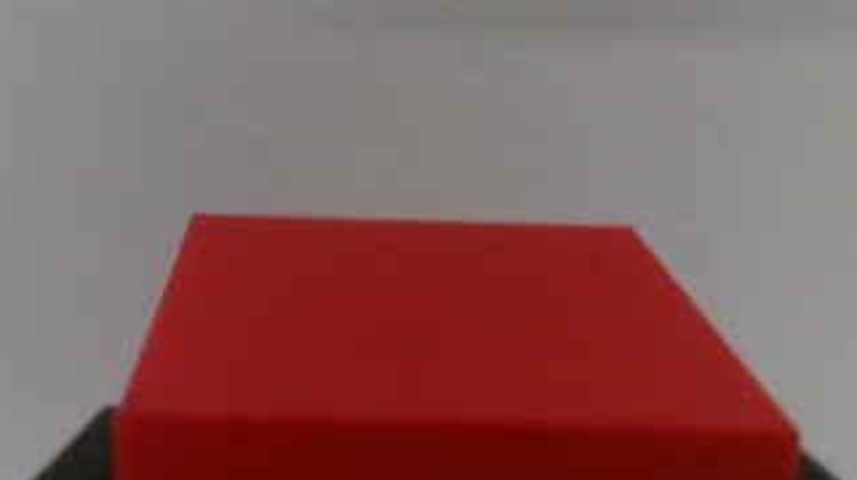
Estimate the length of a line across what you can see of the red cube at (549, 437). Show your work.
True span: about 5.0 cm
Endpoints: (116, 437), (796, 437)
Apparent span = 796 - 116 = 680 px
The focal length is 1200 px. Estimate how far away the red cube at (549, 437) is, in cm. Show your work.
Depth = focal length * true span / apparent span = 1200 * 5.0 / 680 = 8.8 cm
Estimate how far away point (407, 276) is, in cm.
12.1
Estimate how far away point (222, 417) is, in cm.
8.4
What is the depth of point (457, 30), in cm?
20.1
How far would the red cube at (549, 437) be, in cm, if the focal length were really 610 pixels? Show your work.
Depth = focal length * true span / apparent span = 610 * 5.0 / 680 = 4.5 cm
